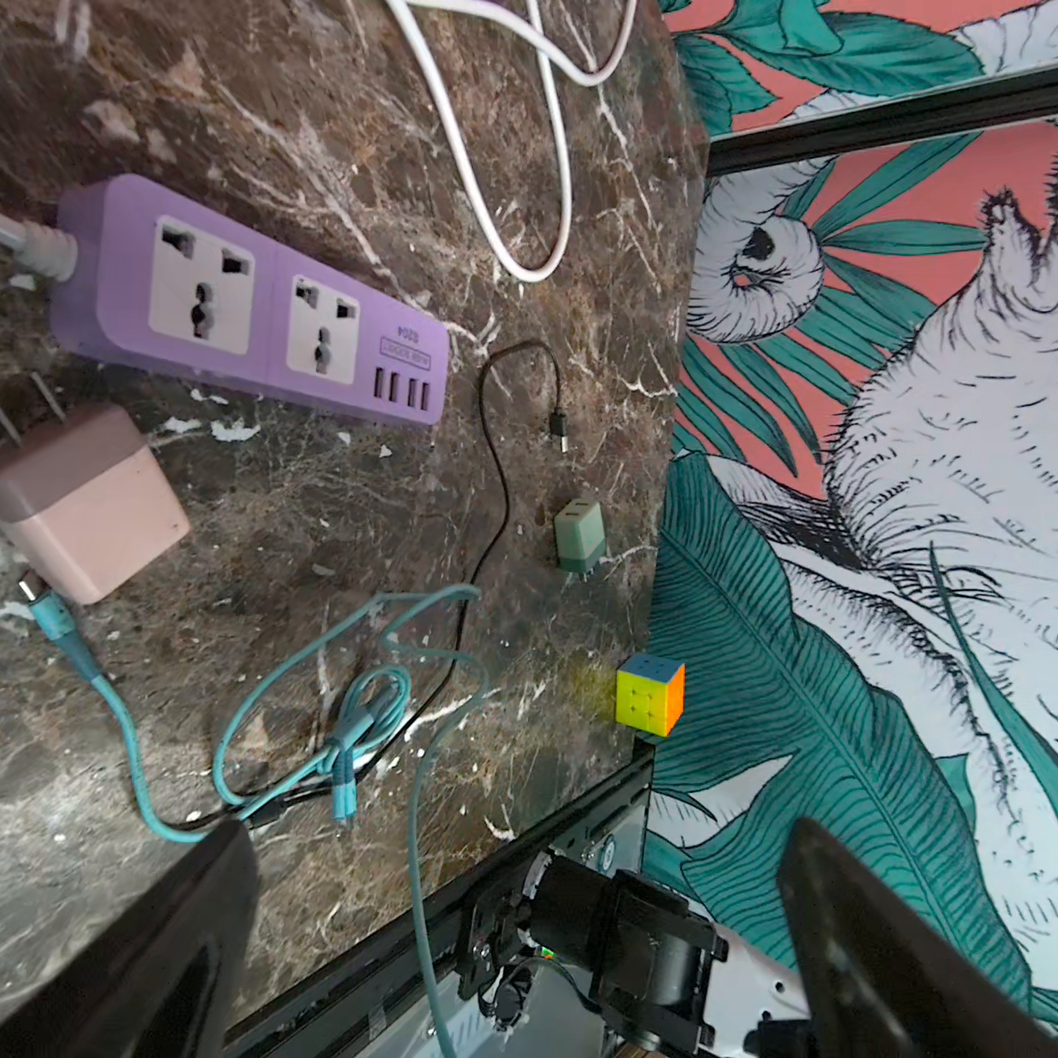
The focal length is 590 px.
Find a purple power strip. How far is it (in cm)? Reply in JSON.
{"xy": [189, 299], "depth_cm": 19.2}
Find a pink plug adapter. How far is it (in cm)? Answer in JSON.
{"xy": [78, 497], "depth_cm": 17.4}
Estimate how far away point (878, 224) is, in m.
0.70
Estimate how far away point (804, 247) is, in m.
0.74
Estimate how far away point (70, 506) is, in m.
0.17
